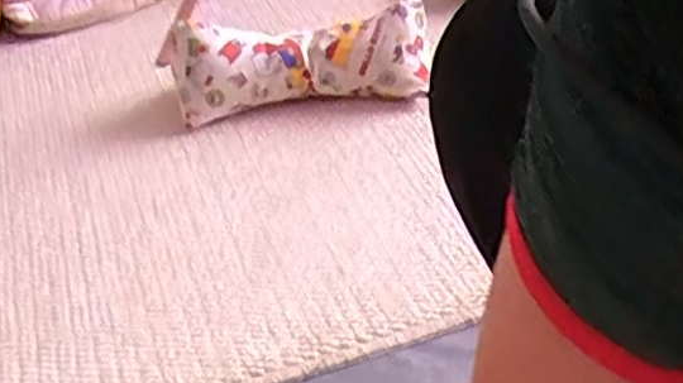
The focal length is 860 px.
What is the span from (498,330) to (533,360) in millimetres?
18

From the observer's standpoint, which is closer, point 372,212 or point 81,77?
point 372,212

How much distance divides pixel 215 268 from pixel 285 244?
77 mm

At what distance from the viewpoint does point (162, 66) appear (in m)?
1.29

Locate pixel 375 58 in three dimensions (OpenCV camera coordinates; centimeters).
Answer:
(4.2, -16.8, 109.4)

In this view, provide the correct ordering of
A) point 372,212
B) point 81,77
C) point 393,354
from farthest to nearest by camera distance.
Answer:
point 81,77 > point 372,212 > point 393,354

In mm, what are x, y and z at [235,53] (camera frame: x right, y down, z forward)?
(-134, -175, 1093)

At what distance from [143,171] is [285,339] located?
34.6 cm

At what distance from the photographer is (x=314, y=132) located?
3.436ft

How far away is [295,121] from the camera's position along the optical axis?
1.08 metres

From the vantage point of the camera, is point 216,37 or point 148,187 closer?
point 148,187

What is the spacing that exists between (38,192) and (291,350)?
0.44m

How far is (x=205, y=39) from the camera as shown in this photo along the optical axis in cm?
108.4

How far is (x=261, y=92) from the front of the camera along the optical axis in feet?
3.61

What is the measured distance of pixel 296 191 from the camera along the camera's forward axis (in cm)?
97.2

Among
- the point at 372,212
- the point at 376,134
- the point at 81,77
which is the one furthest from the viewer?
the point at 81,77

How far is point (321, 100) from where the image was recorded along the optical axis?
1.10 m

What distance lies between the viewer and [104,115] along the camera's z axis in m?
1.19

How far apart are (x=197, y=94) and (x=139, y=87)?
12.41 inches

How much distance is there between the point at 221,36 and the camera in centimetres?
110.0

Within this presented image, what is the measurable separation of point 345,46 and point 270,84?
109mm

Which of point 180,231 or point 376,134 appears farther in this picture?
point 376,134

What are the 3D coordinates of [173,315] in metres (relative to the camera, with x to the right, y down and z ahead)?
(-0.160, 0.118, 0.822)
